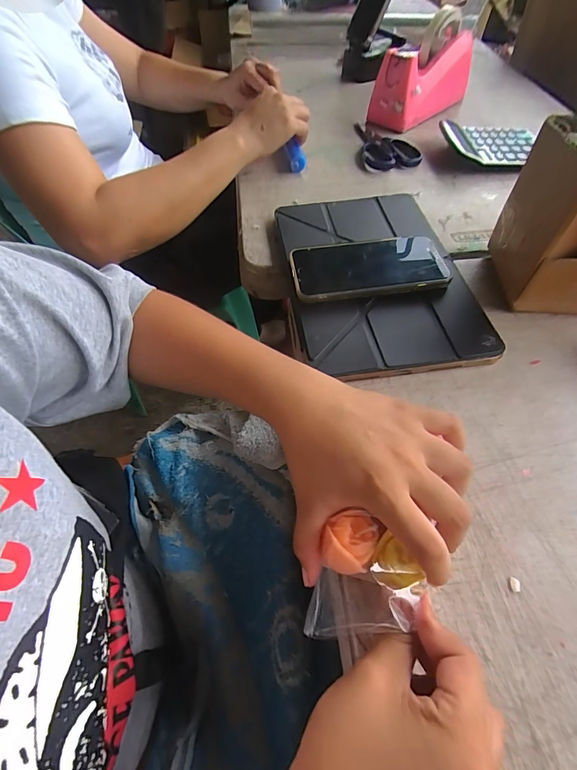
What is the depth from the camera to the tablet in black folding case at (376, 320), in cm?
40.0
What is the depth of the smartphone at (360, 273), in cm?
38.5
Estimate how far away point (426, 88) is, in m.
0.598
